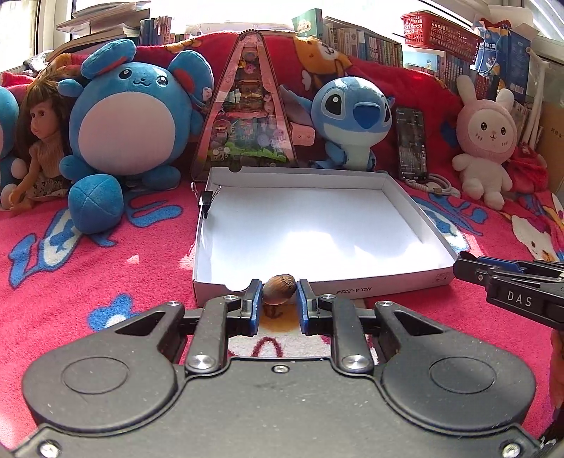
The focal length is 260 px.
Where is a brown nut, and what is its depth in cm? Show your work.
Position in the image: (279, 288)
Edge pixels: (277, 275), (281, 304)
Size in pixels = √((281 - 277)² + (304 - 275)²) = 29 px
Physical size ≈ 1.7 cm
Depth = focal length · physical size / size in pixels = 260 · 1.7 / 29 = 15.2 cm
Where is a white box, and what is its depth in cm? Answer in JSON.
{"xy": [351, 233], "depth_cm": 34.1}
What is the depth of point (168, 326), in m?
0.077
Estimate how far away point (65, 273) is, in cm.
22.4
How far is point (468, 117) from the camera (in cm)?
45.7
